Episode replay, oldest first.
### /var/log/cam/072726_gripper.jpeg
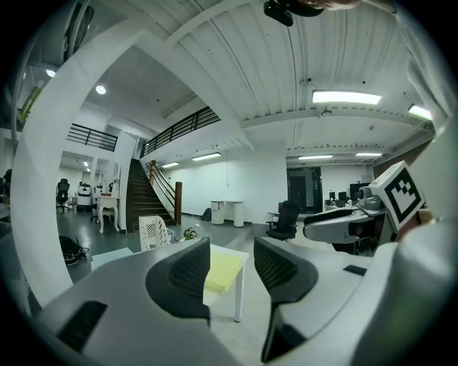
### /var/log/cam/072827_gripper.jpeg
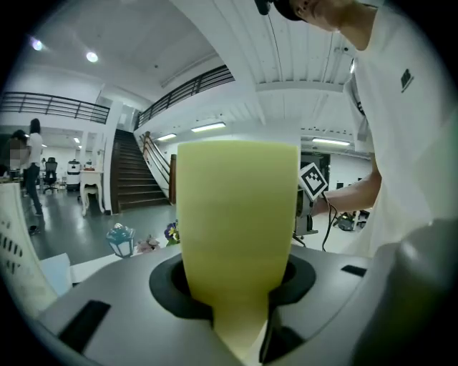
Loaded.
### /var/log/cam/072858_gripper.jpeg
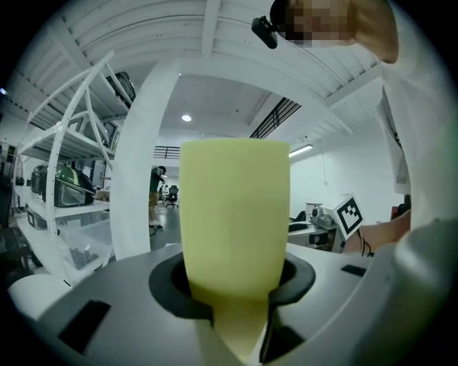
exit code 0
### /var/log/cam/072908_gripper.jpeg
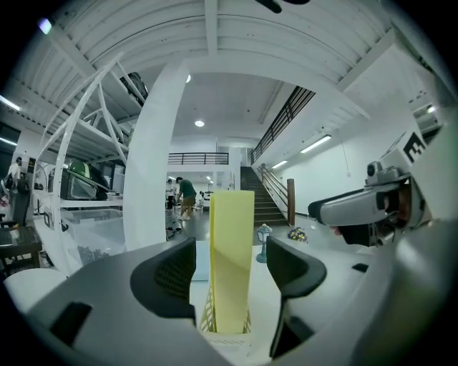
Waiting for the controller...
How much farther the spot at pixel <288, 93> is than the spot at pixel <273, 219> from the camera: 1.05 m.
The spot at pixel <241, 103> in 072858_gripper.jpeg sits 5.00 m from the camera.
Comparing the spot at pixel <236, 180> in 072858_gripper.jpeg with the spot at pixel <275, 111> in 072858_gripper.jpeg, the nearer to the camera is the spot at pixel <236, 180> in 072858_gripper.jpeg.
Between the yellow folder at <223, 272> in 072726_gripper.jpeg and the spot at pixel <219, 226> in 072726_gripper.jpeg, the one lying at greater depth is the spot at pixel <219, 226> in 072726_gripper.jpeg.
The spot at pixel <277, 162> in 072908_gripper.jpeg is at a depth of 5.00 m.
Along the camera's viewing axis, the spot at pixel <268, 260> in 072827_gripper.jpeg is 0.06 m out.
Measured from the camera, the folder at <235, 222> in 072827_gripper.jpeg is 0.06 m away.
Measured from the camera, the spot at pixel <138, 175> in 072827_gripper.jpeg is 2.47 m away.
